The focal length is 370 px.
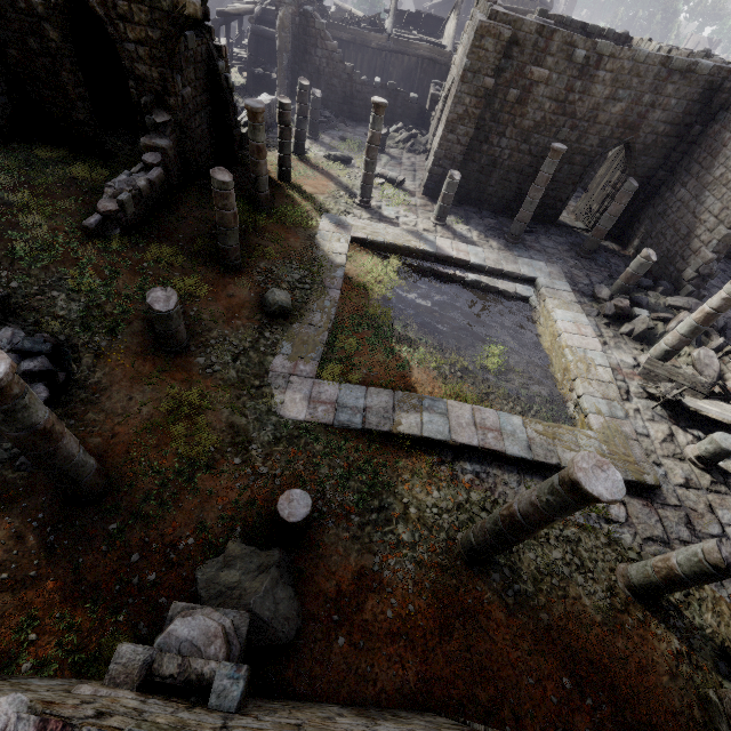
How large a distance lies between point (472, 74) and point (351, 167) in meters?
6.88

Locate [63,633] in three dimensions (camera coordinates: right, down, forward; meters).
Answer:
(-4.16, 3.69, 5.03)

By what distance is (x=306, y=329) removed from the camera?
10180 mm

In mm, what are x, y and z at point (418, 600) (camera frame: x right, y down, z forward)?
(920, 4066, 6332)

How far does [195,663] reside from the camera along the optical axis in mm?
3768

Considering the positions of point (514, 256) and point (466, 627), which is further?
point (514, 256)

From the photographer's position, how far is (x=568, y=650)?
6301mm

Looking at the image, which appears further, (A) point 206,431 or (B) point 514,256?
(B) point 514,256

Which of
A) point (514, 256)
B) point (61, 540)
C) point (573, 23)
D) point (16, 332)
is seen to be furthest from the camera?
point (573, 23)

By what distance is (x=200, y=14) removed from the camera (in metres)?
9.18

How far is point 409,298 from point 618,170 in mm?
13106

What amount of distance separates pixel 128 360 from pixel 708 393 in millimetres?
15878

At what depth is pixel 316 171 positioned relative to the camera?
17.4 metres

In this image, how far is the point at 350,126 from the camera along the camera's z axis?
76.7 feet

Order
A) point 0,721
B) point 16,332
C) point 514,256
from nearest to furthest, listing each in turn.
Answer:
point 0,721 → point 16,332 → point 514,256

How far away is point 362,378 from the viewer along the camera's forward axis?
9711 mm

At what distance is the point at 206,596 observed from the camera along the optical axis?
560 centimetres

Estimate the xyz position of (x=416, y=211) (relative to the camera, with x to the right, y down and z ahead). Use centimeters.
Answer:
(233, -705, 1678)

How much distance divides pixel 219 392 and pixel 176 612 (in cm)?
437

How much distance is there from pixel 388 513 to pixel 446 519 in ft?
3.97

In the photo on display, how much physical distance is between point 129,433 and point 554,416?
10.4 metres

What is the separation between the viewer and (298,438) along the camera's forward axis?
8.02 m

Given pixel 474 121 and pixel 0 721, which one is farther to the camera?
pixel 474 121
